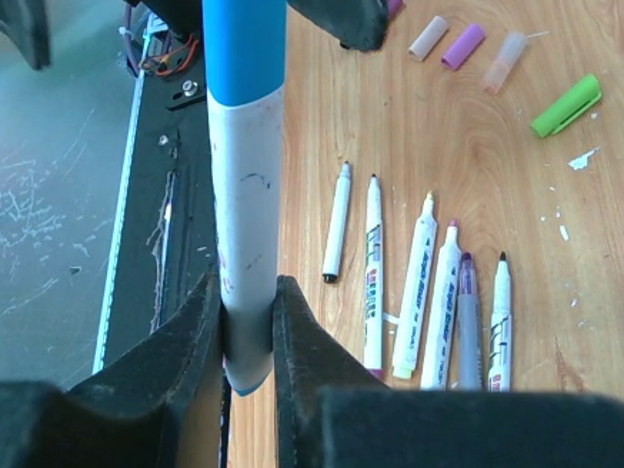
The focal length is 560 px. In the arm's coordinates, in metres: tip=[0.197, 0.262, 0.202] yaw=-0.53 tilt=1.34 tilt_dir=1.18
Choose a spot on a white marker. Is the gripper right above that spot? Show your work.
White marker: at (424, 231)
Spot straight below the gripper: (438, 384)
Gap right in the picture ~ 0.005 m, ignoring height (the point only appears left of the landing spot because of the viewpoint)
Gap up in the picture ~ 0.085 m
Picture right, in the arm's axes = (cos(yaw), sin(yaw)) = (cos(-0.53), sin(-0.53)) = (0.863, -0.506)
Picture up, in the arm's axes = (-sin(yaw), cos(yaw)) = (0.506, 0.863)
Move = gap right * picture right + gap up * picture up = 0.005 * (0.863, -0.506) + 0.085 * (0.506, 0.863) = (0.047, 0.071) m
Target = tip + move = (0.197, 0.262) + (0.047, 0.071) = (0.244, 0.333) m
Distance to move = sqrt(0.047**2 + 0.071**2) = 0.085 m
Lined up (within 0.02 m)? 0.085 >= 0.02, so no
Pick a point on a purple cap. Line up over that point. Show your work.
Purple cap: at (459, 50)
Spot straight below the gripper: (438, 384)
Gap right in the picture ~ 0.041 m
Gap up in the picture ~ 0.206 m
Picture right, in the arm's axes = (cos(yaw), sin(yaw)) = (cos(-0.53), sin(-0.53)) = (0.863, -0.506)
Picture up, in the arm's axes = (-sin(yaw), cos(yaw)) = (0.506, 0.863)
Move = gap right * picture right + gap up * picture up = 0.041 * (0.863, -0.506) + 0.206 * (0.506, 0.863) = (0.140, 0.157) m
Target = tip + move = (0.197, 0.262) + (0.140, 0.157) = (0.337, 0.419) m
Distance to move = sqrt(0.140**2 + 0.157**2) = 0.210 m
Already lined up (within 0.02 m)? 0.210 >= 0.02, so no
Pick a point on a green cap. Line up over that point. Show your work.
Green cap: at (586, 93)
Spot straight below the gripper: (438, 384)
Gap right in the picture ~ 0.103 m
Gap up in the picture ~ 0.146 m
Picture right, in the arm's axes = (cos(yaw), sin(yaw)) = (cos(-0.53), sin(-0.53)) = (0.863, -0.506)
Picture up, in the arm's axes = (-sin(yaw), cos(yaw)) = (0.506, 0.863)
Move = gap right * picture right + gap up * picture up = 0.103 * (0.863, -0.506) + 0.146 * (0.506, 0.863) = (0.163, 0.074) m
Target = tip + move = (0.197, 0.262) + (0.163, 0.074) = (0.360, 0.336) m
Distance to move = sqrt(0.163**2 + 0.074**2) = 0.179 m
Already lined up (within 0.02 m)? 0.179 >= 0.02, so no
